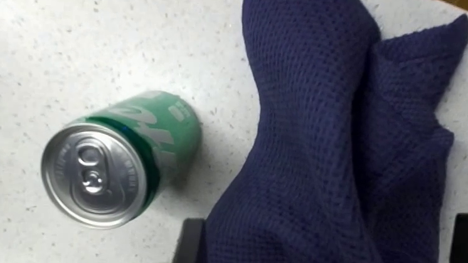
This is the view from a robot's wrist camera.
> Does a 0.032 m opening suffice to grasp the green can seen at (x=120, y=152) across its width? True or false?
False.
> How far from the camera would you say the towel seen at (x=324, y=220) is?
26.4 cm.
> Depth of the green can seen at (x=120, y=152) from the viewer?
21.6 cm.
